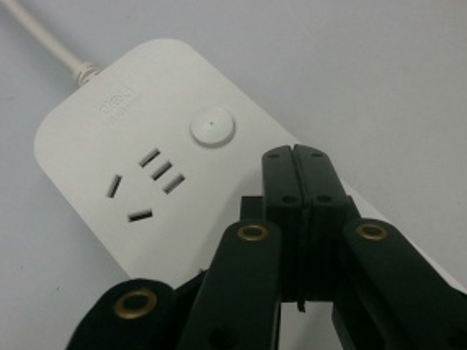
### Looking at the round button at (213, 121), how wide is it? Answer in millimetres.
14mm

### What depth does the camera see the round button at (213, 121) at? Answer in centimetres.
11.8cm

